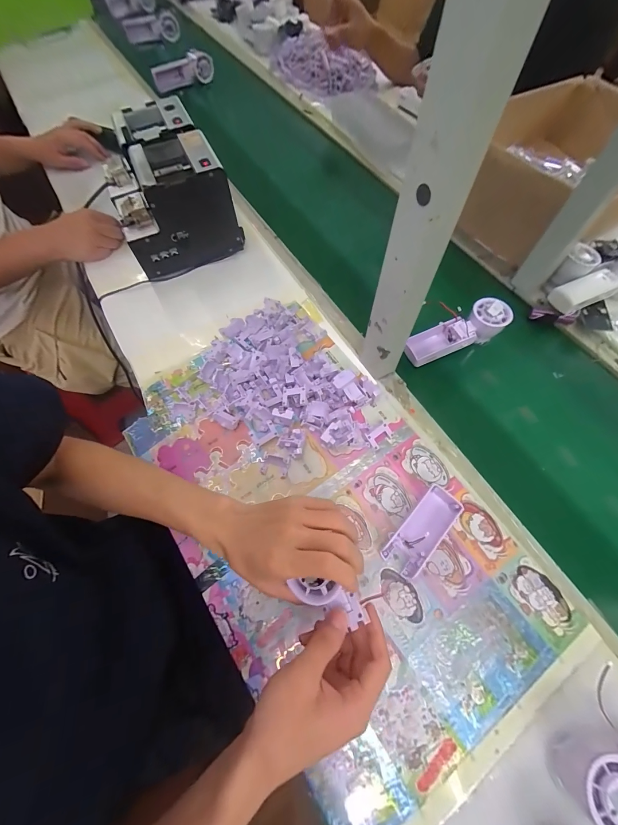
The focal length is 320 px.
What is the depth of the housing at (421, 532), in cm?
38.7
